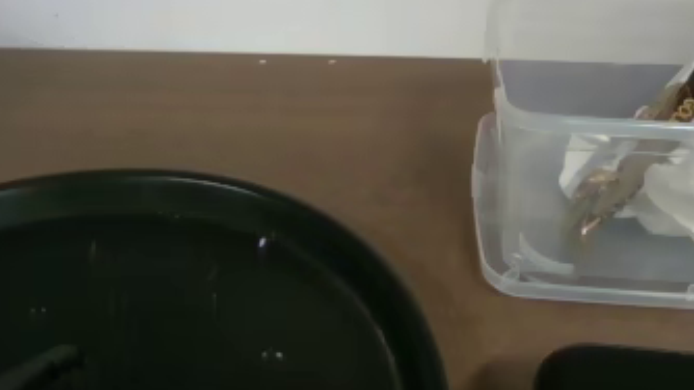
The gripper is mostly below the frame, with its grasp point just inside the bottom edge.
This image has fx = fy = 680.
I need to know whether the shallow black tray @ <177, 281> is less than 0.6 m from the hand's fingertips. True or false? true
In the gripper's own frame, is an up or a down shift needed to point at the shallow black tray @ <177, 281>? down
